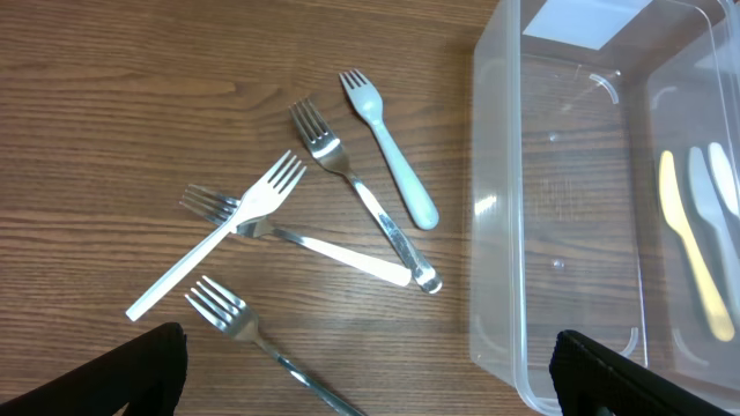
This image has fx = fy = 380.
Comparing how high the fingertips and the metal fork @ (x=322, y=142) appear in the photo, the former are lower.
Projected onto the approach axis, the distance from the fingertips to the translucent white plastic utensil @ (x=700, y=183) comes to 229 millimeters.
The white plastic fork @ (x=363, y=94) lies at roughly 327 millimeters from the camera.
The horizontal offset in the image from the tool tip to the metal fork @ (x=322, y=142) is 41 millimeters left.
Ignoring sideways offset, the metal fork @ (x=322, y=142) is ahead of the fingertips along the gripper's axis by 236 millimeters.
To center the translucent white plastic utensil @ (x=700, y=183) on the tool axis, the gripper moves 285 millimeters right and 49 millimeters down.
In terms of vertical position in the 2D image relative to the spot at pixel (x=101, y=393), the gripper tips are further up.
